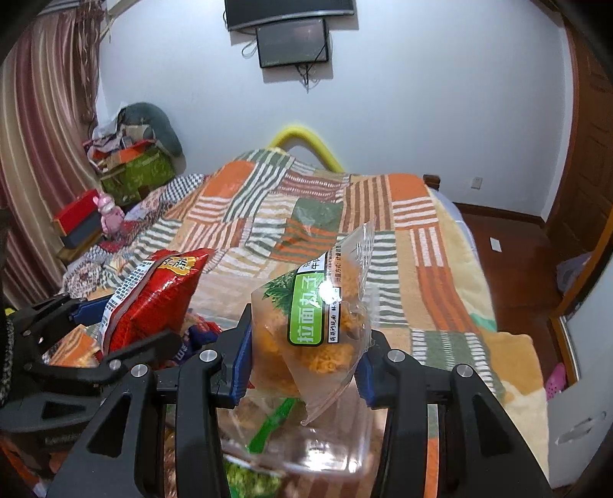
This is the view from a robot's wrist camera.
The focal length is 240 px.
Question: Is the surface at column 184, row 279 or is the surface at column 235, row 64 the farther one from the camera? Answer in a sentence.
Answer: That would be the surface at column 235, row 64.

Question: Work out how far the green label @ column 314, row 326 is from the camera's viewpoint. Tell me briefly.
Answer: Looks like 8.4 cm.

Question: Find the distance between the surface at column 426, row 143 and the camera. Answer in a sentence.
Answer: Its depth is about 120.0 cm.

